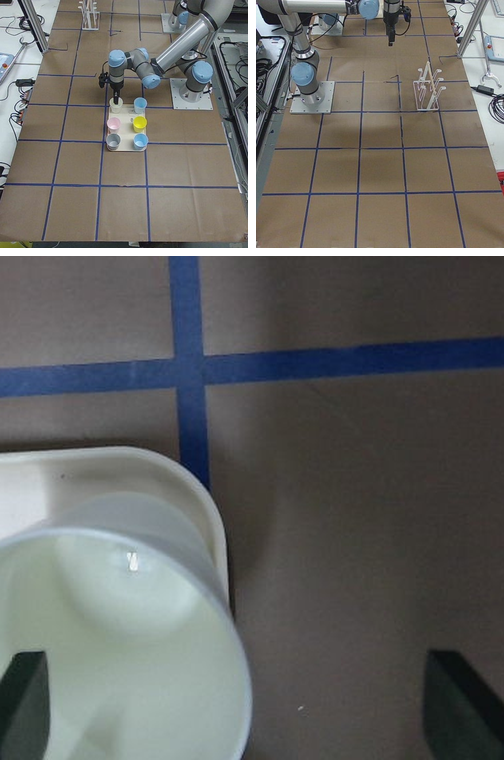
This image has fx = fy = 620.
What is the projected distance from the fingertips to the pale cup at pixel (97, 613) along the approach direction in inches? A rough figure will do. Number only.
2
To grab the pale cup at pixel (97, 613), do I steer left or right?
left
